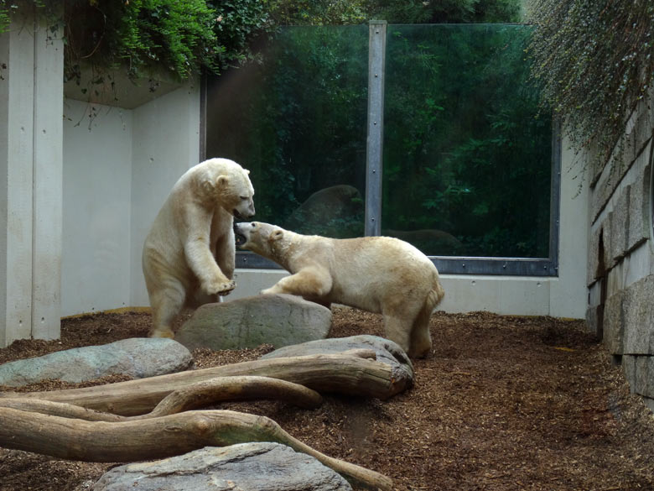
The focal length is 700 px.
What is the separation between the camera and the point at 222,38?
8.34m

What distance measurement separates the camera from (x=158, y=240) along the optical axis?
5.82 m

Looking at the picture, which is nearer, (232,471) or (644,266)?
(232,471)

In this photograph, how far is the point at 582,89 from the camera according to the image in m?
4.59

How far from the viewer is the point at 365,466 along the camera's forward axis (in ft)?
10.1

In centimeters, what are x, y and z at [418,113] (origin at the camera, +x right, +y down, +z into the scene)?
(109, -156, 831)

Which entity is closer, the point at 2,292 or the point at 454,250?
the point at 2,292

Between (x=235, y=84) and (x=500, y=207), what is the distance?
3.56 metres

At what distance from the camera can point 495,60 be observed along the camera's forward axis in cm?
818

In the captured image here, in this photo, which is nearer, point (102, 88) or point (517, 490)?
point (517, 490)

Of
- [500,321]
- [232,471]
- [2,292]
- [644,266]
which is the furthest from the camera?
[500,321]

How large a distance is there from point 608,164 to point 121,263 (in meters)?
5.67

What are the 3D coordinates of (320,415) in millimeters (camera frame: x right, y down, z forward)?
(-32, 857, 3523)

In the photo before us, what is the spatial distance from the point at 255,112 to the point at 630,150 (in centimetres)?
525

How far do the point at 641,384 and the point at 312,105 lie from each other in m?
5.79

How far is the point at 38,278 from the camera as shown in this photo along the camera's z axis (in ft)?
19.2

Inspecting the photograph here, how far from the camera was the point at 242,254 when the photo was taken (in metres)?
8.63

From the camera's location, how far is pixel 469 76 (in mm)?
8234

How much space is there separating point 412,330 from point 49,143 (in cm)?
343

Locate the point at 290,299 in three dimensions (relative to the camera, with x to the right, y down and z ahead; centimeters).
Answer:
(-27, 39, 515)

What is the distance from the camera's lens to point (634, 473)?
9.86ft

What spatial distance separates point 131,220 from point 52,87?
2.95m

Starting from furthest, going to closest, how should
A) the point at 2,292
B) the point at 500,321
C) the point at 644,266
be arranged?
1. the point at 500,321
2. the point at 2,292
3. the point at 644,266
